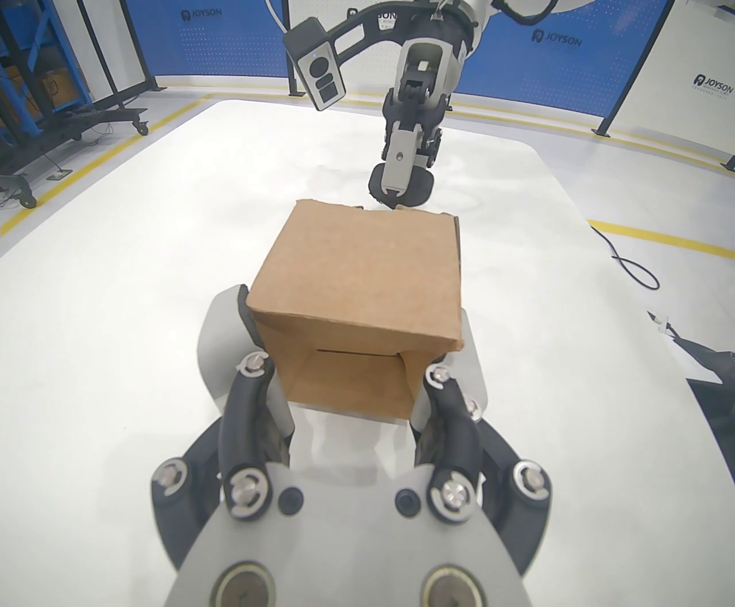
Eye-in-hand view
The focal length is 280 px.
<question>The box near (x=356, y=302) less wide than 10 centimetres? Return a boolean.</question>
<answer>true</answer>
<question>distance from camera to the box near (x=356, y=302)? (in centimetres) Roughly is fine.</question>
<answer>approximately 11 centimetres</answer>
